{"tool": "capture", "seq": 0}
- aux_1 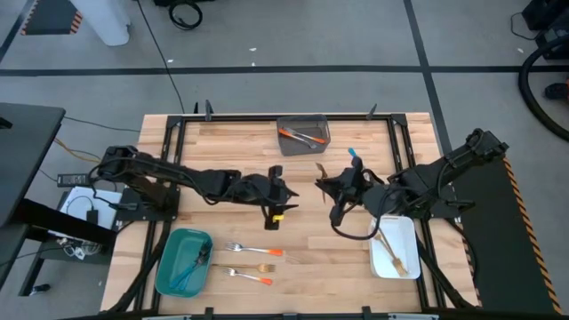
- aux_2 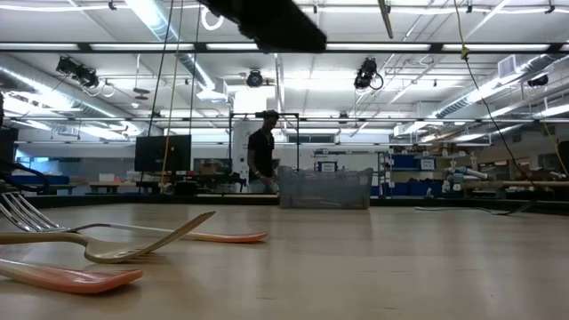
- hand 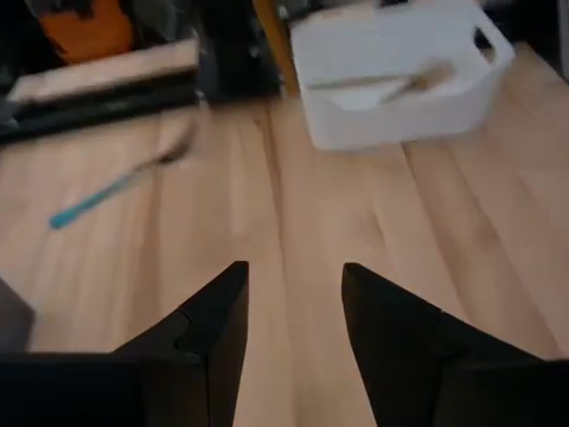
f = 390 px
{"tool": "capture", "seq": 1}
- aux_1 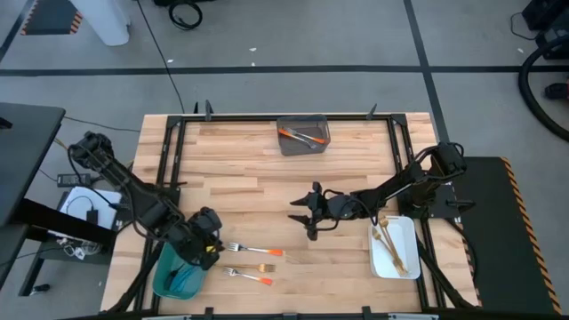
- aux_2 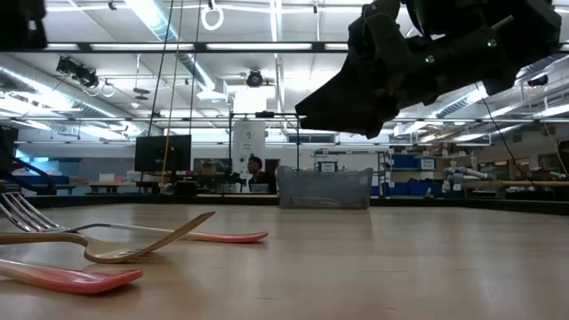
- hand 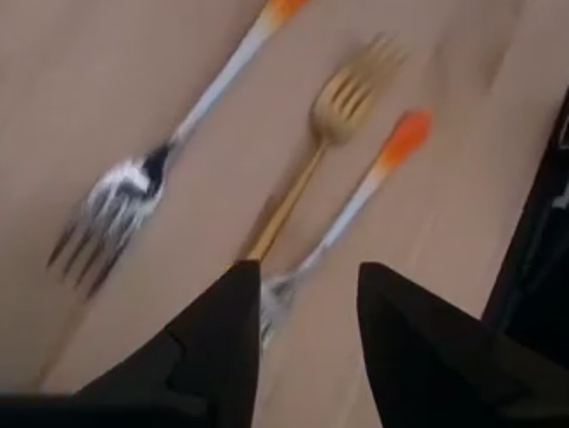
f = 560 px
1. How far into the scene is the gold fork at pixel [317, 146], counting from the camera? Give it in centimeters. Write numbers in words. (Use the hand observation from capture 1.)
twenty-eight centimetres
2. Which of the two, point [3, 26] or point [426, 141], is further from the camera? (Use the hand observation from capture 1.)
point [426, 141]
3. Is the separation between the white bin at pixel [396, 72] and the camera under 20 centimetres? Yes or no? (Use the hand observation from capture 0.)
no
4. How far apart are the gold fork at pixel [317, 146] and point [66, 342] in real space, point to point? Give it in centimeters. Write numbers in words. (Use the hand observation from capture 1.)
fifteen centimetres
